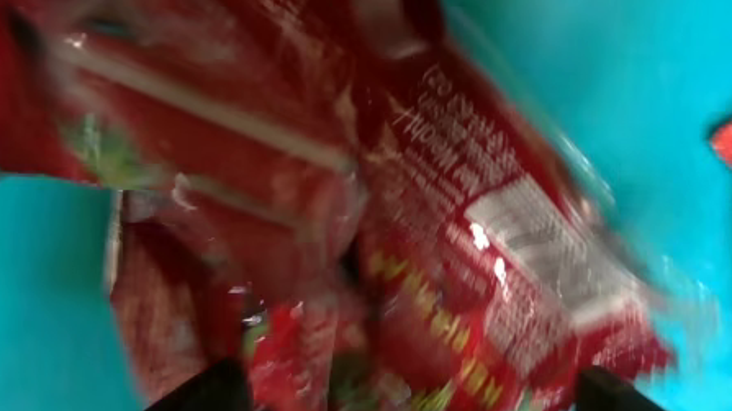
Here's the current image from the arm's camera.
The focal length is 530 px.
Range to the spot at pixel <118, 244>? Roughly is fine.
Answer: 4 inches.
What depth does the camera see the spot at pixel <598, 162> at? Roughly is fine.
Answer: 4 inches.
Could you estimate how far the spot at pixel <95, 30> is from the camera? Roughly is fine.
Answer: 3 inches.
